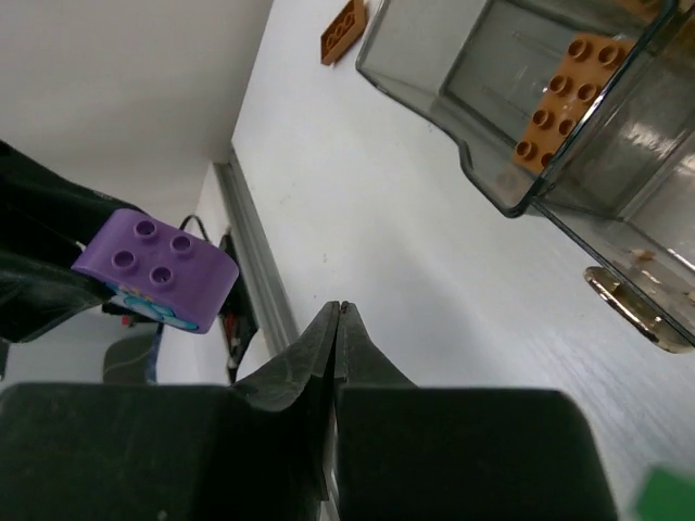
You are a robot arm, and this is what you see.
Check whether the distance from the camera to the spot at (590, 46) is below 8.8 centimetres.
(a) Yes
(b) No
b
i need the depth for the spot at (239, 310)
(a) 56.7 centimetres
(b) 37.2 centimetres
a
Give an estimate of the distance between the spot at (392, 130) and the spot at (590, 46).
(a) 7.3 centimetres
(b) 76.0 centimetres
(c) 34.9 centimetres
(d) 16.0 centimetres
d
